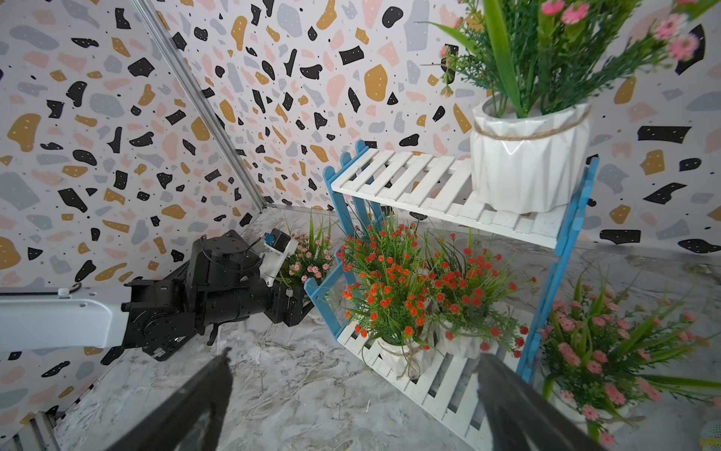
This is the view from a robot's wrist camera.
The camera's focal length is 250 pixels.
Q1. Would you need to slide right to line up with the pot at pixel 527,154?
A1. yes

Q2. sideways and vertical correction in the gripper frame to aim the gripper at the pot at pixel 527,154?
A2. 0.133 m to the right, 0.045 m up

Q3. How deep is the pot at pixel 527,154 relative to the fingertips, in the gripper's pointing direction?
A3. about 0.139 m

